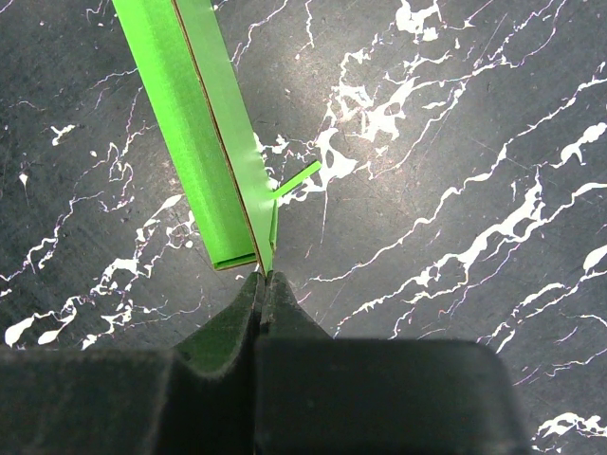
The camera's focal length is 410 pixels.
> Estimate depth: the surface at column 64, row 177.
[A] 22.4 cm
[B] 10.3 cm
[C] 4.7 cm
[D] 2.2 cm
A
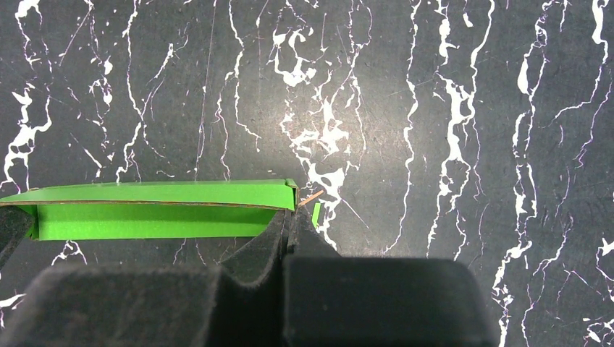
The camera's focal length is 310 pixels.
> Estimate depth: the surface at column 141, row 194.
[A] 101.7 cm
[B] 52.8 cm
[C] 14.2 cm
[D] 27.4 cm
C
